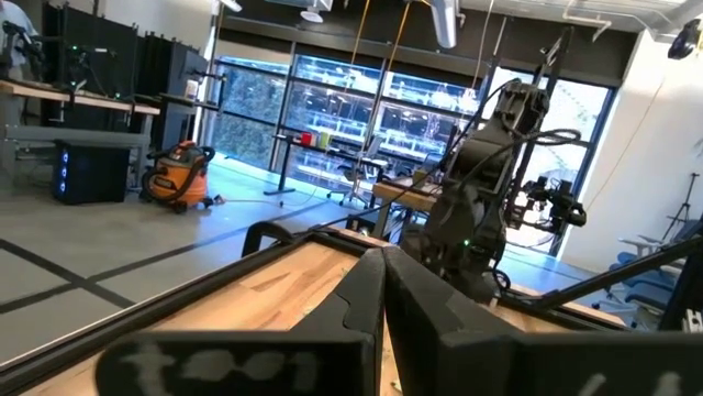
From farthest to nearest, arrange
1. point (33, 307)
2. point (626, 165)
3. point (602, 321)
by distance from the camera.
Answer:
point (626, 165)
point (33, 307)
point (602, 321)

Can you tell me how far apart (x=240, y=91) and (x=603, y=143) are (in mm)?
4456

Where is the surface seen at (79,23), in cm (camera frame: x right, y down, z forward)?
(-235.5, -152.5, 302.0)

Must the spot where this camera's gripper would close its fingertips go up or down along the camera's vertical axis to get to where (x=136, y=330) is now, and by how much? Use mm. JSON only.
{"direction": "down", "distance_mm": 123}

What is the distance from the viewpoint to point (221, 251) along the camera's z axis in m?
2.541

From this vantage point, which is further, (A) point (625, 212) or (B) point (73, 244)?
(A) point (625, 212)

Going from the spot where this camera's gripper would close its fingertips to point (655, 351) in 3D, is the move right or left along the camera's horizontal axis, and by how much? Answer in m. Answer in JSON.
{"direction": "right", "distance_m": 0.021}

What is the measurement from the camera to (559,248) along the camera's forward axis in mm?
3823

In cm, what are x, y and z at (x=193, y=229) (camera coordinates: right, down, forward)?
(-126.9, 22.0, 281.0)

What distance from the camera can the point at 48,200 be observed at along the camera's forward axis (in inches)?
105.46

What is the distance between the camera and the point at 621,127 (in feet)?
11.761

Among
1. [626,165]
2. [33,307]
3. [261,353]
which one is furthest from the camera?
[626,165]

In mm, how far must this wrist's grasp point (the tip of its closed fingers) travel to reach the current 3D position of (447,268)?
413

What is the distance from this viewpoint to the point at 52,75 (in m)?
2.931

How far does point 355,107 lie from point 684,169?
3.472 meters

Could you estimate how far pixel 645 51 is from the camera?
136.77 inches

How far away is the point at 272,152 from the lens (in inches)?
189.62

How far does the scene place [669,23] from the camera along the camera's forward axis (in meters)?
3.241

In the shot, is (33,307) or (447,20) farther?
(447,20)

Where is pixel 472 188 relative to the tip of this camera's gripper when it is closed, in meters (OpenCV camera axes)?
(0.147, -0.036, 0.361)

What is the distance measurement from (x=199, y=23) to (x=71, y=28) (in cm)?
176.5

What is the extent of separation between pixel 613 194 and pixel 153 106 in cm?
474.6

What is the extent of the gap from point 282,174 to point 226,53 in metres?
1.970

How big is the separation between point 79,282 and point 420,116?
11.839ft

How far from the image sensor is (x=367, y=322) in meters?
0.062

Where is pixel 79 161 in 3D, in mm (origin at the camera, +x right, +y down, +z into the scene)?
(-2120, -312, 2719)
